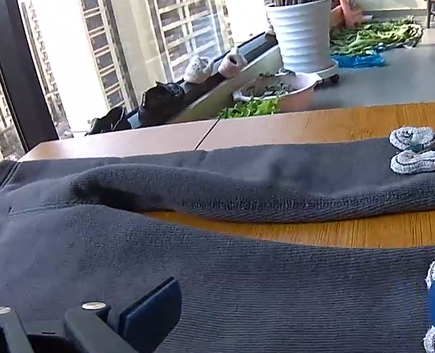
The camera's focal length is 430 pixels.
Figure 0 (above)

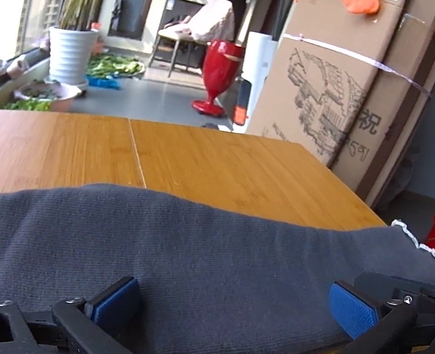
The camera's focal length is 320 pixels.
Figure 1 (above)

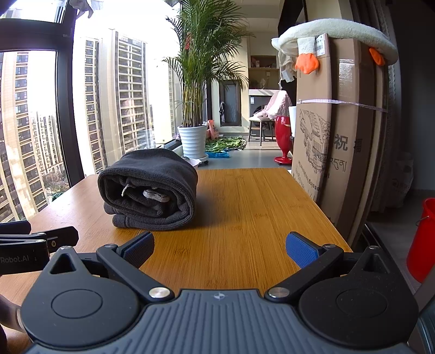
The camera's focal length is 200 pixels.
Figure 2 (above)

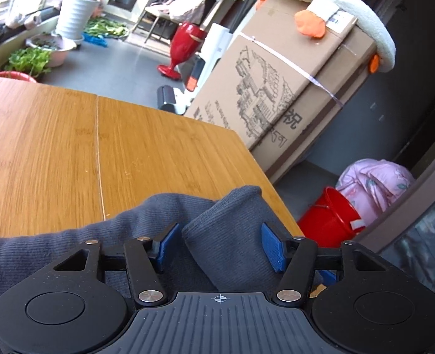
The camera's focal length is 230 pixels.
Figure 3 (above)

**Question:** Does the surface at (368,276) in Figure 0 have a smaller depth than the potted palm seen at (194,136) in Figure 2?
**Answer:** Yes

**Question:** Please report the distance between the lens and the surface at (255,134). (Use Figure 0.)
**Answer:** About 38.0 centimeters

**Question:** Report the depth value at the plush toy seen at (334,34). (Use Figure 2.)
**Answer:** About 36.5 centimeters

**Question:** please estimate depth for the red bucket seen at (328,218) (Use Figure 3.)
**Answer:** About 96.3 centimeters

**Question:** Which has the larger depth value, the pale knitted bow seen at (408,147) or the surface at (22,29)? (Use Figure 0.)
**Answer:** The surface at (22,29)

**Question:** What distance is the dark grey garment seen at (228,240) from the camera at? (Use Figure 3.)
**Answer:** About 13.9 centimeters

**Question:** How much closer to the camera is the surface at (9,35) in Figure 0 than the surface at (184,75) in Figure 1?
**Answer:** 208.7 centimeters

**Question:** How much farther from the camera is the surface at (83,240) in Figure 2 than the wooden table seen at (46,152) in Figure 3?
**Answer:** 5.3 centimeters

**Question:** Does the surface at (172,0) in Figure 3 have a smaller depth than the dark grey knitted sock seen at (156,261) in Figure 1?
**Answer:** No

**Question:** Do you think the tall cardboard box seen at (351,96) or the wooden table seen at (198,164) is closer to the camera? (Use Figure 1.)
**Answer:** The wooden table

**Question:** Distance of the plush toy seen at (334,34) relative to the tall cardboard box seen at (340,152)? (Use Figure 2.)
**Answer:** About 34.1 centimeters

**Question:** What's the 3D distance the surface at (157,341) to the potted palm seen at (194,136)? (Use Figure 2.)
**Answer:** About 203.7 centimeters

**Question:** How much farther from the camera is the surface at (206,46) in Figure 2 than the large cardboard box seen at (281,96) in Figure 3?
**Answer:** 115.3 centimeters

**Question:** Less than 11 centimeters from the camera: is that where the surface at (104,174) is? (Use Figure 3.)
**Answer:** No

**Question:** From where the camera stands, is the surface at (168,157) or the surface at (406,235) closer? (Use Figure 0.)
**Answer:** The surface at (406,235)

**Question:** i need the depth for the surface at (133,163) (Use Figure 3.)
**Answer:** About 23.6 centimeters

